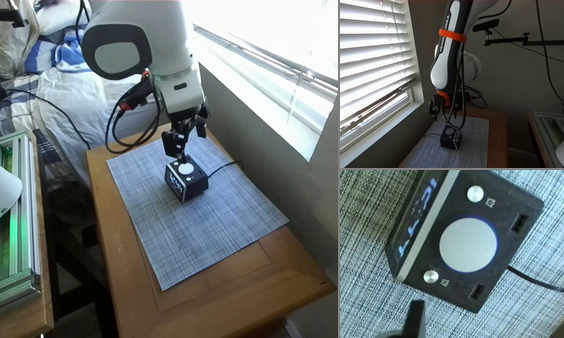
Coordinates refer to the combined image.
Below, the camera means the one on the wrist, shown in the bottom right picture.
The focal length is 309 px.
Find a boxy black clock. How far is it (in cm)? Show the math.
Pixel: (465, 228)
Edge pixels: (423, 291), (490, 171)
Span in the image = √((490 − 423)² + (291 − 171)²) = 137 px
True span ≈ 9.4 cm
Depth = focal length × true span ÷ span in the image = 309 × 9.4 ÷ 137 = 21.2 cm
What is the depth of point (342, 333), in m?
0.32
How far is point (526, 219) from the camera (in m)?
0.21
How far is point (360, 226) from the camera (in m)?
0.26
